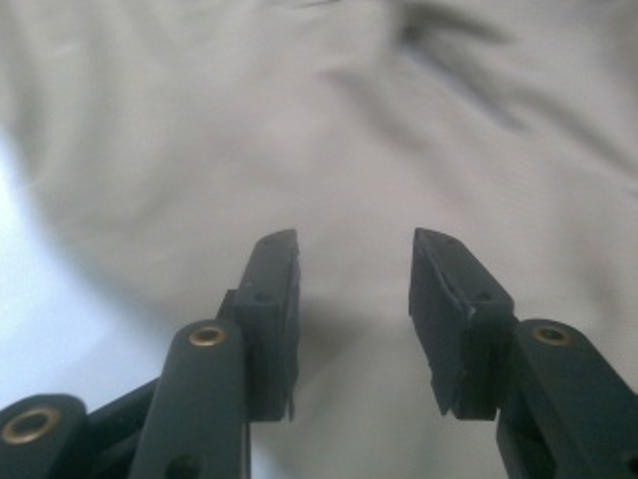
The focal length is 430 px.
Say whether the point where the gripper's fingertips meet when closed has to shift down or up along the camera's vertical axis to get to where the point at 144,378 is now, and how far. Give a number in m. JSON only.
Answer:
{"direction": "down", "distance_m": 0.035}

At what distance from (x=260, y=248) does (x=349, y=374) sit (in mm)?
63

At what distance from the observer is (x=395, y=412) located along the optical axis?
0.14 m

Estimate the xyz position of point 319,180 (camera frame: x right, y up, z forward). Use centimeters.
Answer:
(0.0, 2.4, 17.5)

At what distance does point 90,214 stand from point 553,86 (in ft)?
0.74

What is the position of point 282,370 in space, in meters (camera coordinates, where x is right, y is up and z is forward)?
(-0.007, -0.023, 0.077)

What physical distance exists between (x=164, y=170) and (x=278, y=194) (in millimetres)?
45

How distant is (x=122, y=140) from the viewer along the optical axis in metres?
0.17

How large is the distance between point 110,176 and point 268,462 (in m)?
0.12

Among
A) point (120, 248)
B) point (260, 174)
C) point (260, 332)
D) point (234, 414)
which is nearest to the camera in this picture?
point (234, 414)

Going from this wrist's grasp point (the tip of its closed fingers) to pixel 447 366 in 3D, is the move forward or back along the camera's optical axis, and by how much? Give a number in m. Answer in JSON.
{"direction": "back", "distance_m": 0.035}

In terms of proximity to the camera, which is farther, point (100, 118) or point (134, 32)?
point (134, 32)

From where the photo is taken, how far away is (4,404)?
12.3 centimetres

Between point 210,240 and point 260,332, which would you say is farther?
point 210,240

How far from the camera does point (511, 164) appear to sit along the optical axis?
192mm

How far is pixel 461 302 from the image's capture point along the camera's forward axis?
0.246ft

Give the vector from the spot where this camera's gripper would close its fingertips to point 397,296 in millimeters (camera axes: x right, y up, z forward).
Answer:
(20, -13, 41)

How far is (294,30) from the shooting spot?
218mm

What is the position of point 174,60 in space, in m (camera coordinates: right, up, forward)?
(-0.066, 0.081, 0.195)

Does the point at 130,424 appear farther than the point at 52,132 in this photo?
No

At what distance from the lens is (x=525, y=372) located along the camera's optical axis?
6.3 cm

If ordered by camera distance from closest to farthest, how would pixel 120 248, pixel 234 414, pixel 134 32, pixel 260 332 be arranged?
pixel 234 414
pixel 260 332
pixel 120 248
pixel 134 32

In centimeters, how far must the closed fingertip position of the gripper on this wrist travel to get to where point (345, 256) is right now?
4.6

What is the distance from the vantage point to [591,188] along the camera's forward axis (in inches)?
7.54

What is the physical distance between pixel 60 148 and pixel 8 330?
7.2cm

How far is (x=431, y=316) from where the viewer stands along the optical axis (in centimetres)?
8.8

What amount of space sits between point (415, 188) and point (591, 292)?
77 millimetres
